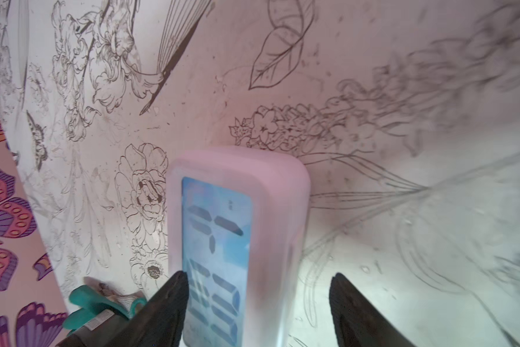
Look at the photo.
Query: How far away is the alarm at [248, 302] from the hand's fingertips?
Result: 0.4 in
